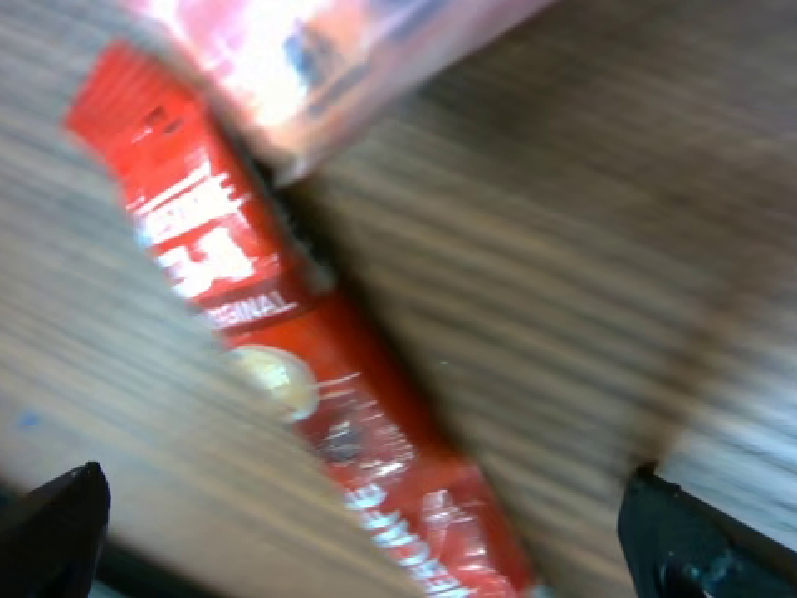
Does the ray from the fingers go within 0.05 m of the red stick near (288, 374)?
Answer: Yep.
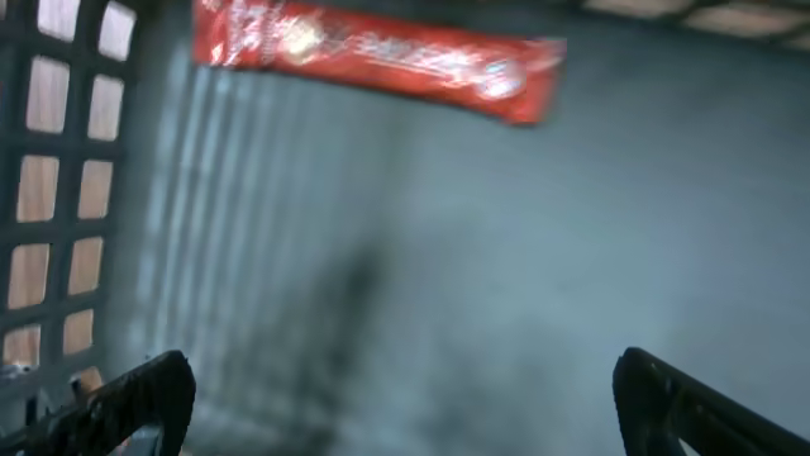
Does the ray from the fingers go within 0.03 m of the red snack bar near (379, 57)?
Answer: Nope.
